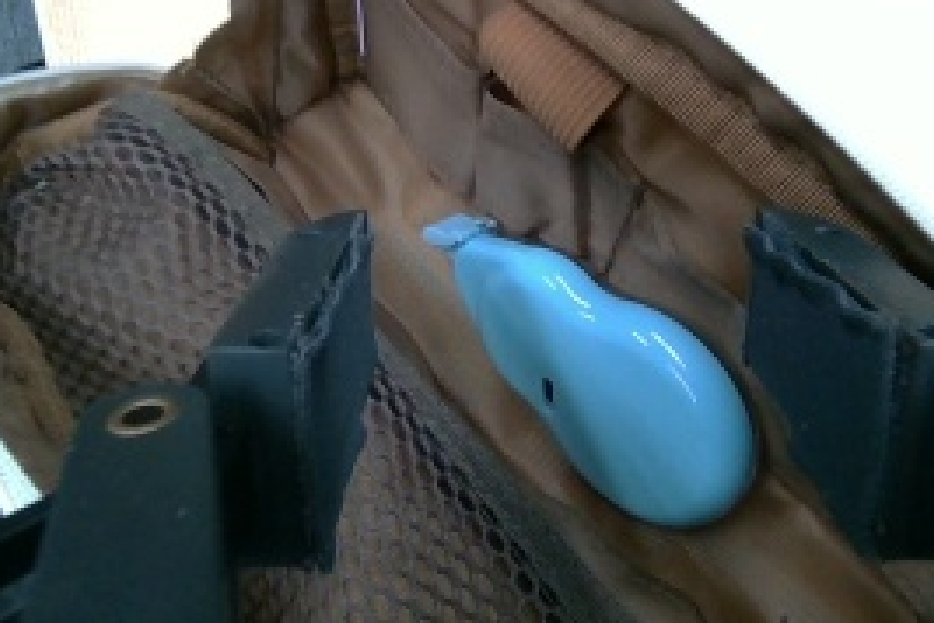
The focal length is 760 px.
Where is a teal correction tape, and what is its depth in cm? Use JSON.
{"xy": [627, 390], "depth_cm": 15.1}
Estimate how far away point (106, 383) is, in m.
0.132
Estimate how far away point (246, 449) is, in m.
0.070
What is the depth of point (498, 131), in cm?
16.0
